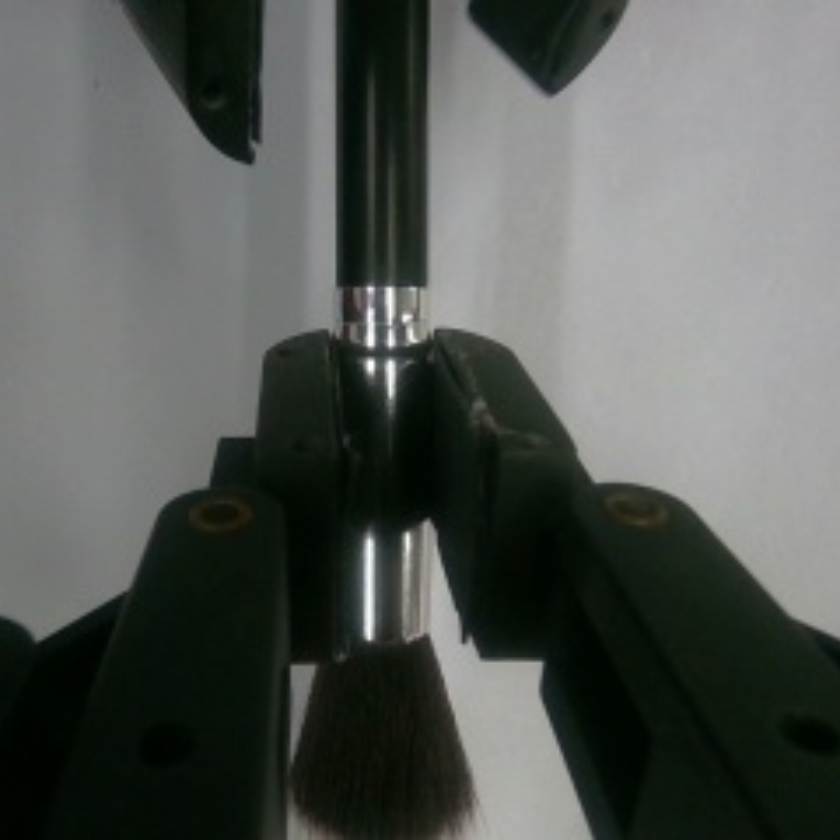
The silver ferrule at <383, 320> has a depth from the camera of 9 cm.
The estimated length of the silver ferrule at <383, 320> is 1 cm.
